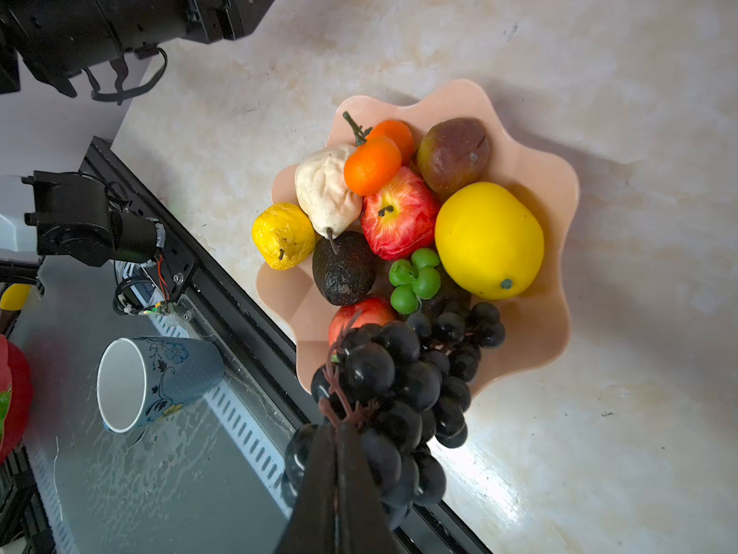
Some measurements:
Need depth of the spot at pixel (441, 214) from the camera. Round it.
21 centimeters.

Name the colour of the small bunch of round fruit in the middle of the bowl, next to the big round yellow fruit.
Green

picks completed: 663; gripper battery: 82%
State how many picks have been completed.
663 picks

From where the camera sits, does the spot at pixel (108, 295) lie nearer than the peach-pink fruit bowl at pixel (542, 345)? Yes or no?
no

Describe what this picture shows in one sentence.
A gripper is at a bunch of dark grapes by a wavy-edged bowl of assorted fruit on a pale marbled surface, with a patterned mug and black robot parts nearby.

